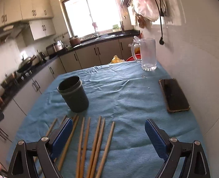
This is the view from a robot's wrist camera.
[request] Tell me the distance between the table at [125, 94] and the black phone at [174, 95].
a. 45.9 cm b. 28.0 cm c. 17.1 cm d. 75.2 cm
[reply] c. 17.1 cm
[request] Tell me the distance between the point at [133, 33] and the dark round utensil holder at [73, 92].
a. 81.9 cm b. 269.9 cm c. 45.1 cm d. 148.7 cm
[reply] d. 148.7 cm
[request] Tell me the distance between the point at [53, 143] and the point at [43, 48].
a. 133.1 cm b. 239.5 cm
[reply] b. 239.5 cm
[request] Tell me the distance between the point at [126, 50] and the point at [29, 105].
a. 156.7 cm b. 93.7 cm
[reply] a. 156.7 cm
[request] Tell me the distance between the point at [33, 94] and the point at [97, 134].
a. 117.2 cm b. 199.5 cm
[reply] a. 117.2 cm
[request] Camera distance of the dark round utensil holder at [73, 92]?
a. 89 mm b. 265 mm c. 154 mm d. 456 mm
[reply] b. 265 mm
